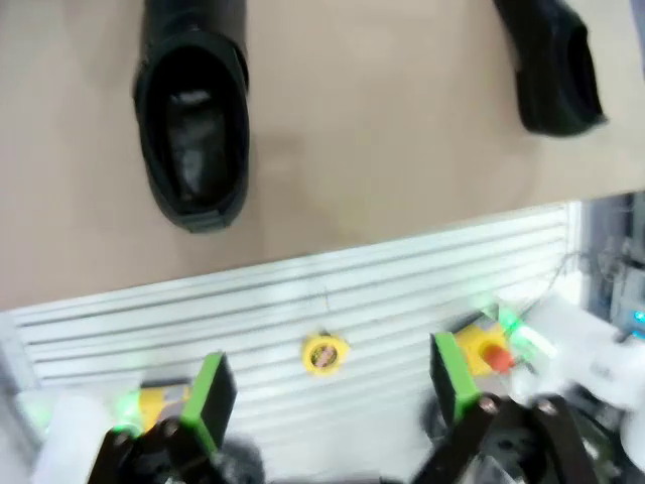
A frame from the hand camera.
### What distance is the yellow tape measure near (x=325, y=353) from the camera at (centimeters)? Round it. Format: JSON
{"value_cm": 50}

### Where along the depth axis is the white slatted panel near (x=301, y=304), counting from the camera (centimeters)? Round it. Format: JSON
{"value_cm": 50}

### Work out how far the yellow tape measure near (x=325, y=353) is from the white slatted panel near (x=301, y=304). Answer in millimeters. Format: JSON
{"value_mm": 78}

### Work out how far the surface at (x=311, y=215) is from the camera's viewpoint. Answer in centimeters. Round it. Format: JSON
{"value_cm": 33}

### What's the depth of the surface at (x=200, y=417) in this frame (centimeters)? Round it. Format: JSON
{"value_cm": 10}

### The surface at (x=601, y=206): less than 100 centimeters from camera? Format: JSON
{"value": false}

